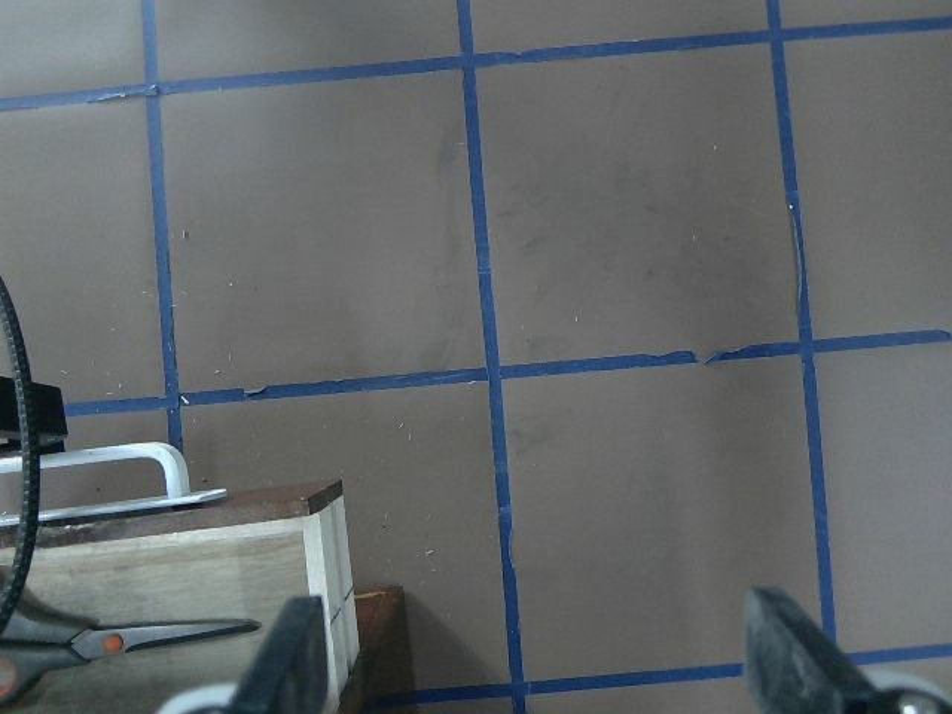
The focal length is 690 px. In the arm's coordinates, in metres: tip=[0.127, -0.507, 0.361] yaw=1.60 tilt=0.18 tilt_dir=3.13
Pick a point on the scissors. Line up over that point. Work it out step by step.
Scissors: pixel (45, 640)
Spot straight below the gripper: (497, 472)
Offset right in the picture ≈ -0.247 m
Offset up in the picture ≈ -0.071 m
Picture right, in the arm's axes = (cos(yaw), sin(yaw)) = (cos(1.60), sin(1.60)) = (-0.029, 1.000)
Picture up, in the arm's axes = (-sin(yaw), cos(yaw)) = (-1.000, -0.029)
Move = offset right × picture right + offset up × picture up = -0.247 × (-0.029, 1.000) + (-0.071) × (-1.000, -0.029) = (0.078, -0.245) m
Target = tip + move = (0.127, -0.507) + (0.078, -0.245) = (0.205, -0.752) m
Distance to move = √(0.078² + (-0.245)²) = 0.257 m
Lined up already (within 0.02 m)? 0.257 ≥ 0.02, so no
